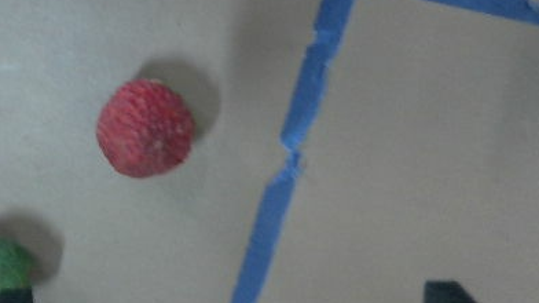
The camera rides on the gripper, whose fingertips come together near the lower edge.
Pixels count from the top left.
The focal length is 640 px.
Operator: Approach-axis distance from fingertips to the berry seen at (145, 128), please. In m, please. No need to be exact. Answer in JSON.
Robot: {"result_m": 0.04}
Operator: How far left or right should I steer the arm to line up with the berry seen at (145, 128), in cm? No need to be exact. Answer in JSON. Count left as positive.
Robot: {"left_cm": 2}
